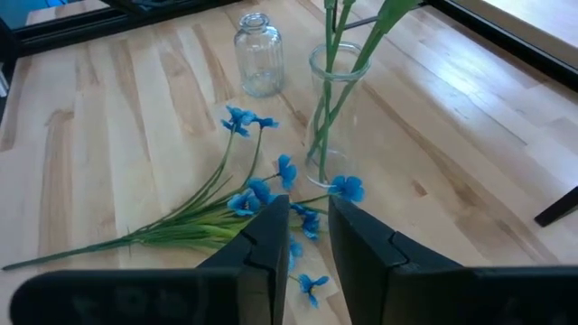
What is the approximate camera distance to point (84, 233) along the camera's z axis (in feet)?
0.975

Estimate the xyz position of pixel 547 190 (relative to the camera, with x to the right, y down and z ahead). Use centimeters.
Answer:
(26.7, 3.0, 29.8)

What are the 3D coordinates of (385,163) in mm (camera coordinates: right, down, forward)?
(109, 4, 330)

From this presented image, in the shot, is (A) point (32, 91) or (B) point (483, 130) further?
(A) point (32, 91)

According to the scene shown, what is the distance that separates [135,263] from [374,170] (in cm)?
26.0

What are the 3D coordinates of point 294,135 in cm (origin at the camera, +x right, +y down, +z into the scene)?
(0.9, -3.0, 36.3)

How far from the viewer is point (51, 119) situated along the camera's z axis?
1.331 feet

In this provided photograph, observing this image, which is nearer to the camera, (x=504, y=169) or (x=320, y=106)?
(x=320, y=106)

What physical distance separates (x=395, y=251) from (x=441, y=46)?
19.45 inches

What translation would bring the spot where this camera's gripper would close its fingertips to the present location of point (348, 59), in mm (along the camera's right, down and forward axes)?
(36, -96, 116)

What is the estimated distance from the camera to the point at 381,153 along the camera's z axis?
33.9 centimetres

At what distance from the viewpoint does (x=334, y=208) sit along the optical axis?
3.70 inches

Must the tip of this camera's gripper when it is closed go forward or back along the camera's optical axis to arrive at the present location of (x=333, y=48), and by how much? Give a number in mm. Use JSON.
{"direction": "forward", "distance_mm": 106}

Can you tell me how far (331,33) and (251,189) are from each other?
15.9 centimetres

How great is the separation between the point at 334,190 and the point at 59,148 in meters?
0.350

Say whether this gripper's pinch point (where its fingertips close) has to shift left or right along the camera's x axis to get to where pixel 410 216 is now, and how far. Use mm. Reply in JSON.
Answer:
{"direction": "right", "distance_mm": 111}

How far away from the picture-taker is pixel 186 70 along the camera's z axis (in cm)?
45.8

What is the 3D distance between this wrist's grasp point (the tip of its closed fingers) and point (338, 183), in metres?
0.198

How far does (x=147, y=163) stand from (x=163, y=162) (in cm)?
1.9

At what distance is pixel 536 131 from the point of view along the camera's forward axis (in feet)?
1.133

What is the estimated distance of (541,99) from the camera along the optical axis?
0.375m

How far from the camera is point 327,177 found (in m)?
0.323

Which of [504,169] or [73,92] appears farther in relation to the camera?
[73,92]

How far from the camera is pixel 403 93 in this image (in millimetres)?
399

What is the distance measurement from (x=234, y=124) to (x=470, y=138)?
0.906 ft

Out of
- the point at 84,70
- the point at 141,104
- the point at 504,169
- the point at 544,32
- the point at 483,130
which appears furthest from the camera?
the point at 84,70

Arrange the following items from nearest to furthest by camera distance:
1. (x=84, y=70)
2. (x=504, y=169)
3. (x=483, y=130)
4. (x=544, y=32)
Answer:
(x=544, y=32) → (x=504, y=169) → (x=483, y=130) → (x=84, y=70)
